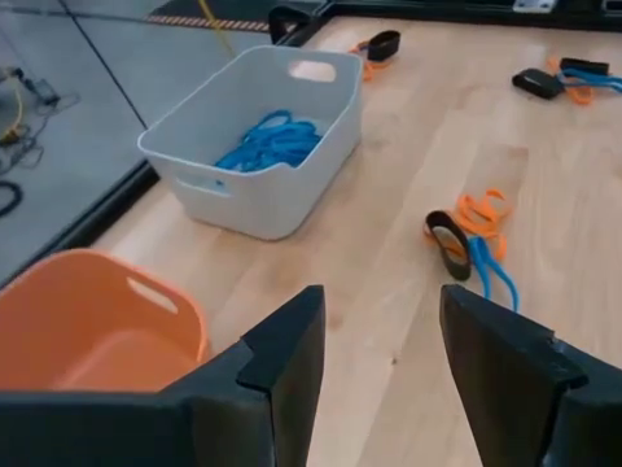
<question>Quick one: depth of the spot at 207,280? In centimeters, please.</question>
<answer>35.1</answer>
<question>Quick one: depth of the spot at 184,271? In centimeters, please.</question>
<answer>36.3</answer>
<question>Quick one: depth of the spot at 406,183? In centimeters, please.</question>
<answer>39.0</answer>
